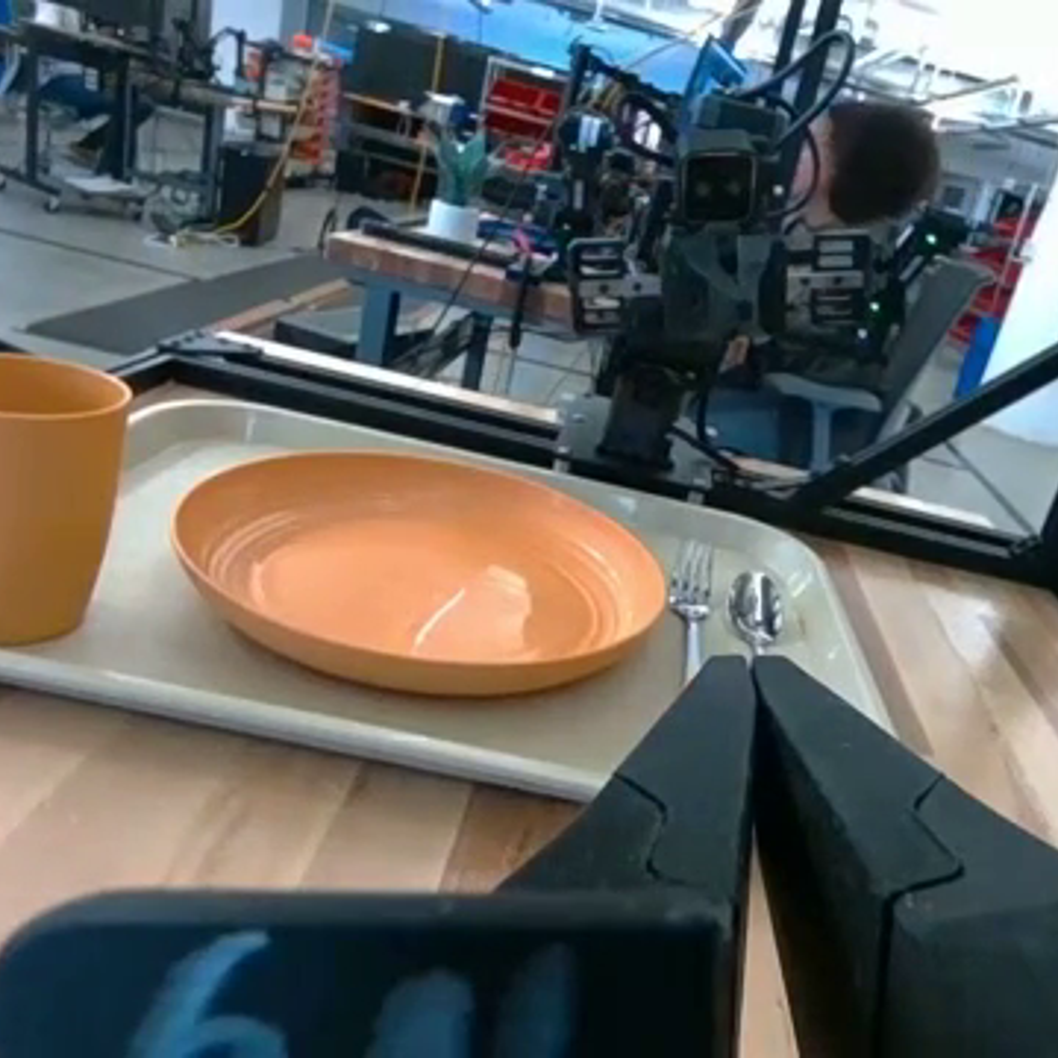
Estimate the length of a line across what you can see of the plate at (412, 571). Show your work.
Physical size: about 23.9 cm
Edges: (174, 541), (663, 607)
Size in pixels = sqrt((663 - 174)^2 + (607 - 541)^2) = 493 px
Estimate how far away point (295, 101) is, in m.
4.697
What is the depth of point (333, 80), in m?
4.633
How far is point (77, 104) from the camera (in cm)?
488.1
